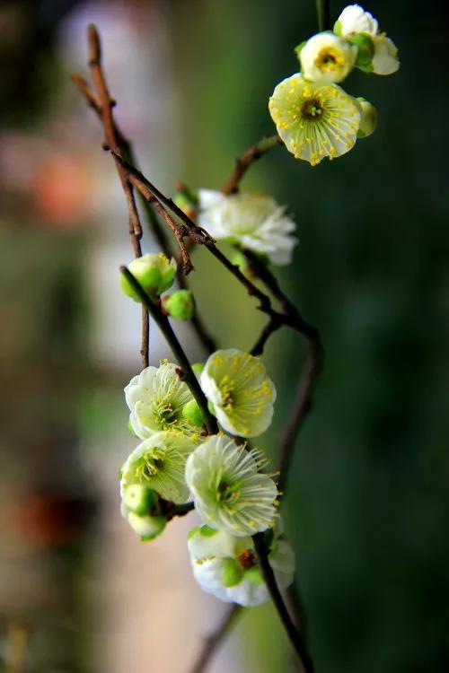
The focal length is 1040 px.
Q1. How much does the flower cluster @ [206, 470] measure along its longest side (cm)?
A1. My estimate is 6.5 cm.

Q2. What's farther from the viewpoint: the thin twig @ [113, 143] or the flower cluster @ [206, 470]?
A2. Farther: the thin twig

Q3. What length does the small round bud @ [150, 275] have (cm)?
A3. I'd guess 1.6 cm.

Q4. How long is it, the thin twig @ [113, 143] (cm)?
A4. It's 10.8 cm long.

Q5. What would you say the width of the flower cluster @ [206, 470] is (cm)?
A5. Around 3.9 cm across.

